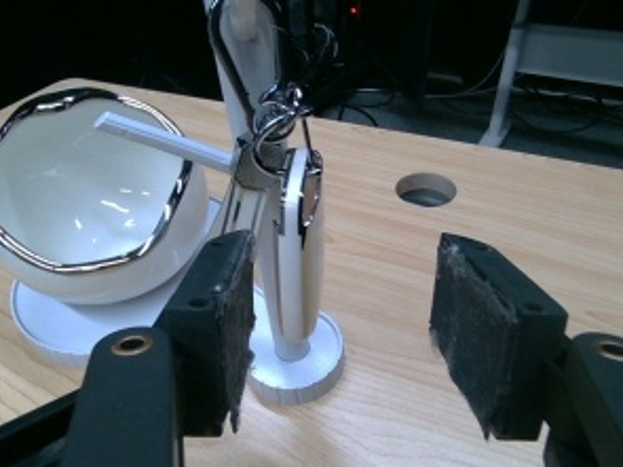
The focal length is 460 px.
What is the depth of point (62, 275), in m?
0.24
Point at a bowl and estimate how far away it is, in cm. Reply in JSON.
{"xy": [91, 201], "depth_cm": 32.2}
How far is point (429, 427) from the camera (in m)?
0.24
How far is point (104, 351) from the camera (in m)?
0.07
